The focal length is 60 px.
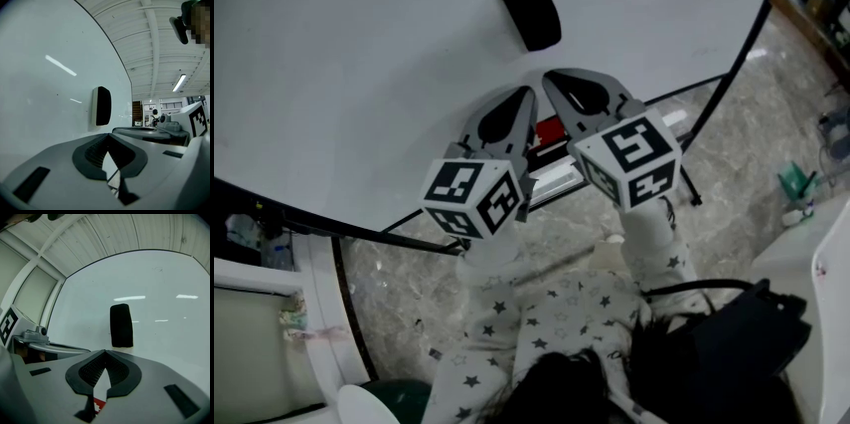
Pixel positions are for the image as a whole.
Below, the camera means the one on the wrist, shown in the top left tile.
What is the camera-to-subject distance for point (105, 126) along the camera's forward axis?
225 millimetres

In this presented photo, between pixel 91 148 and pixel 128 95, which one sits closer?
pixel 91 148

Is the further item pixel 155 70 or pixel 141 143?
pixel 155 70

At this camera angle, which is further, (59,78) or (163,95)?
(163,95)

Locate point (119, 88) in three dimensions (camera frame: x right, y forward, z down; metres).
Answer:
(0.098, 0.403, -0.113)

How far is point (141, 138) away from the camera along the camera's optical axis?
0.267 ft

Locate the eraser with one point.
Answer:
[101, 106]

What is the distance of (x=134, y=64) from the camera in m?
1.92

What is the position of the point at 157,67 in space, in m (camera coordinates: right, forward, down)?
(1.936, 1.653, -1.414)

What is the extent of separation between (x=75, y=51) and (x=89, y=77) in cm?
8.7

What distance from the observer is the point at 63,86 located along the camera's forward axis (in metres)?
0.11

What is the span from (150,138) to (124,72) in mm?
666

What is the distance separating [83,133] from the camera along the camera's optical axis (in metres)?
0.14

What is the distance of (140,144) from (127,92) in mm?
608

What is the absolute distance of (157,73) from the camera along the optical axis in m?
1.92

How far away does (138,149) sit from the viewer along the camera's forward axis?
0.178ft

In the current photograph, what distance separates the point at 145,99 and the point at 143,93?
0.71 metres

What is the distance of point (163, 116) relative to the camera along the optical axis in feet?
0.34
